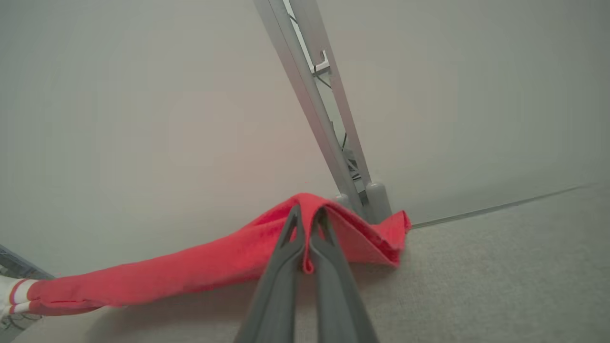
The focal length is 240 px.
How much distance lies between the wall at (119,95) and the spot at (480,166), point to point, in inches?
=> 25.0
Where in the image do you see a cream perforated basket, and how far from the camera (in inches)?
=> Not in view
need distance the spot at (537,241) to the spot at (198,89)
Give it in inches.
=> 17.8
Locate the post and estimate the distance from the camera (inches).
=> (309,105), 14.8 in
